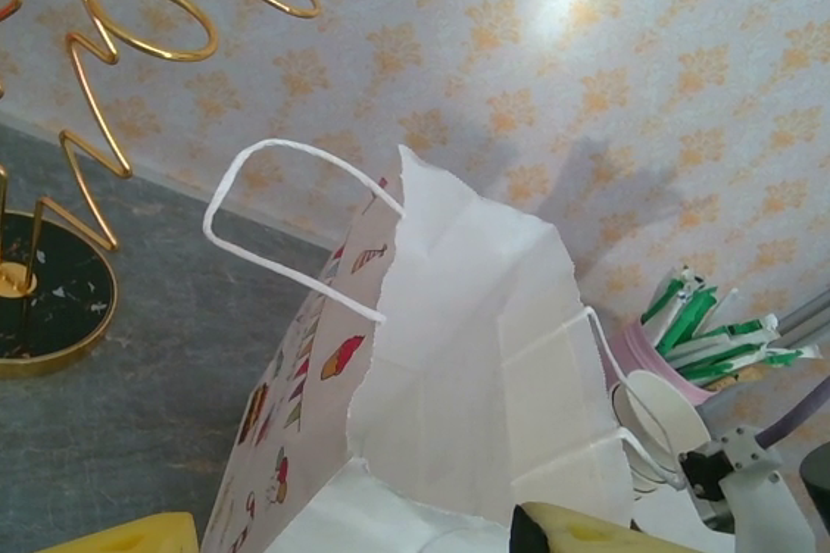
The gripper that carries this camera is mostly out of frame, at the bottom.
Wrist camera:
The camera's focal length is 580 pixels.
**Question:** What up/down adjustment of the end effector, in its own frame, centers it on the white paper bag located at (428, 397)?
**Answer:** 0.156 m down

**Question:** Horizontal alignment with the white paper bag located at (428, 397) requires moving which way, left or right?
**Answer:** right

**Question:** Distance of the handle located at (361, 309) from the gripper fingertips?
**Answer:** 0.137 m

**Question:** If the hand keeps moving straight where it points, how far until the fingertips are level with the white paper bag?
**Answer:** 0.280 m

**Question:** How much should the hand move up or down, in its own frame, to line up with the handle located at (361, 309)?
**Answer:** 0.022 m down

